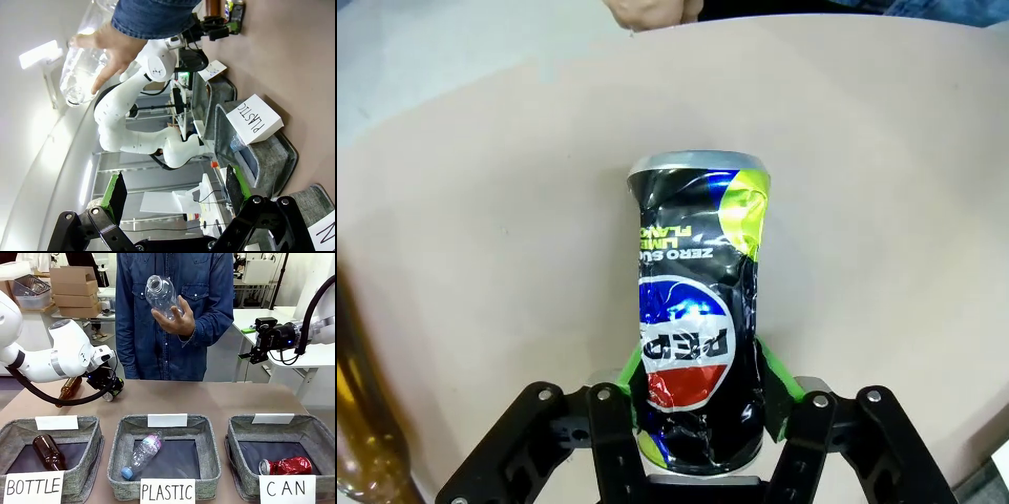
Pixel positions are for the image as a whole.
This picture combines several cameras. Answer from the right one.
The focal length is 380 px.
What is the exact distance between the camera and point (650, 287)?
0.387ft

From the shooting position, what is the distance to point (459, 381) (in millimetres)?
159

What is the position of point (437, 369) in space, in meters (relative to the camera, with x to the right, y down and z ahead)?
(-0.116, 0.055, 0.157)

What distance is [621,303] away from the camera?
16.5 centimetres

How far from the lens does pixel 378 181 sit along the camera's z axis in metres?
0.145

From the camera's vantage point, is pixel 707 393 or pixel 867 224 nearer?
pixel 707 393

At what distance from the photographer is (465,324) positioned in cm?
15.7

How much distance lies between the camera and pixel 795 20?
160 millimetres

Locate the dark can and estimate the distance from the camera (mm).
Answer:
[698,315], 116 mm

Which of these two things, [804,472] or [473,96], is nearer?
[804,472]

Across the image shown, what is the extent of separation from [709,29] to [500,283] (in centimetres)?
15.2

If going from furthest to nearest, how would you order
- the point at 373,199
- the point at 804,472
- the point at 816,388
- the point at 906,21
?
1. the point at 906,21
2. the point at 373,199
3. the point at 816,388
4. the point at 804,472

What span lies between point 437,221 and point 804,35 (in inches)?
7.84

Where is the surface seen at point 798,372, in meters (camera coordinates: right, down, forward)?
(0.063, 0.057, 0.178)

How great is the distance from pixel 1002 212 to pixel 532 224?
0.287 metres

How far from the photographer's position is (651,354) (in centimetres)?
11.9

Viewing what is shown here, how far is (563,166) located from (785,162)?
10.0 centimetres

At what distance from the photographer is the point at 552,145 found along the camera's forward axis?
15.5cm
